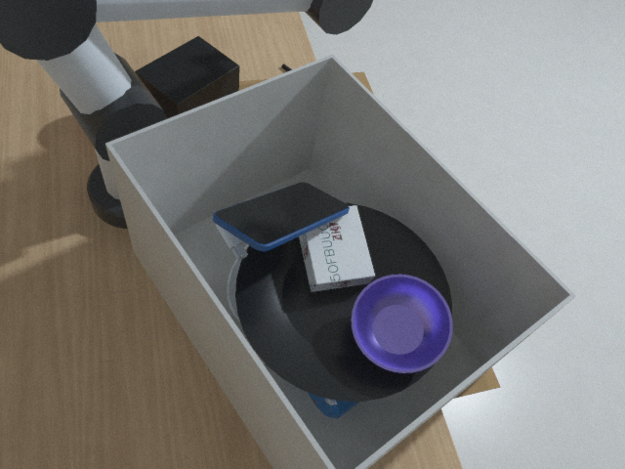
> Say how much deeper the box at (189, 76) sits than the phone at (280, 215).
Around 27.2 cm.
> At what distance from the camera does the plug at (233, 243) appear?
Around 61.8 cm.
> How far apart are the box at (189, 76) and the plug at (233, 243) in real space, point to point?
Around 35.9 cm.
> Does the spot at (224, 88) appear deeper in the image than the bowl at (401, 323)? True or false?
True.
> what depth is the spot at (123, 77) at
Around 60.5 cm.
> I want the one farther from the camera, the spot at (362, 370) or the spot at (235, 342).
The spot at (362, 370).
